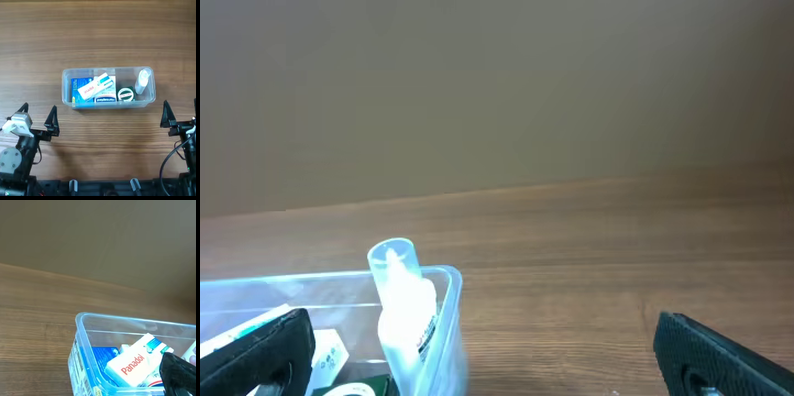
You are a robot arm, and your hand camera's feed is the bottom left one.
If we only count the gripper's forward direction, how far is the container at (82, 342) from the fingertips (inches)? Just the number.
4.2
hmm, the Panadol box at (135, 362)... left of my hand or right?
right
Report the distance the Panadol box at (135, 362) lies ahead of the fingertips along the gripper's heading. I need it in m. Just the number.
0.119
